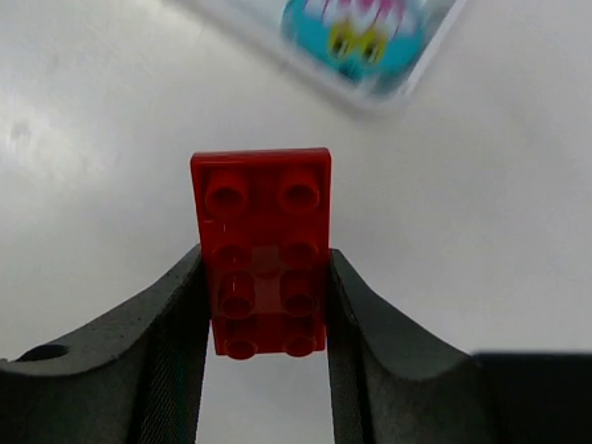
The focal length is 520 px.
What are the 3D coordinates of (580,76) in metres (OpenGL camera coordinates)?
(0.166, 0.085, -0.298)

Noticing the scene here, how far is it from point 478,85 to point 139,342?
263 millimetres

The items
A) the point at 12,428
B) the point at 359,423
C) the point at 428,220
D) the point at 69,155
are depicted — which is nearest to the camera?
the point at 12,428

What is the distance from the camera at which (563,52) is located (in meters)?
0.29

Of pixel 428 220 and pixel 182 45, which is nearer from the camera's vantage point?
pixel 182 45

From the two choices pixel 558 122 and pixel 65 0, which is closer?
pixel 65 0

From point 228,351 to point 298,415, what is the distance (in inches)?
8.28

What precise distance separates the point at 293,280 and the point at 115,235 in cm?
17.7

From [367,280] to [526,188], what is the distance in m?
0.11

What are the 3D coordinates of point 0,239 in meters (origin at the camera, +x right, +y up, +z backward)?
(-0.156, -0.009, -0.270)

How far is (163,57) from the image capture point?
258mm

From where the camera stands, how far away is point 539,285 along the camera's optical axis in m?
0.33

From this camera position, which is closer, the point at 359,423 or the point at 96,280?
the point at 359,423

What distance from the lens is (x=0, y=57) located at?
0.25 meters

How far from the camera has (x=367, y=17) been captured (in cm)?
23.7

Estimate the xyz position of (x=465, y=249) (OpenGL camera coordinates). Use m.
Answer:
(0.103, -0.017, -0.318)

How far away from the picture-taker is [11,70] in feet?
0.81

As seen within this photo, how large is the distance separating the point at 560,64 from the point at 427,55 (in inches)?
3.89

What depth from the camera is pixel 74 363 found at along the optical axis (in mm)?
68

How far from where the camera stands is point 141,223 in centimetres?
28.0

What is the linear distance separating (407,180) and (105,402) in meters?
0.26

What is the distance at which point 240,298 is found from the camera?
133 millimetres

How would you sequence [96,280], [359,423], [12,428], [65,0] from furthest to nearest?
[96,280]
[65,0]
[359,423]
[12,428]
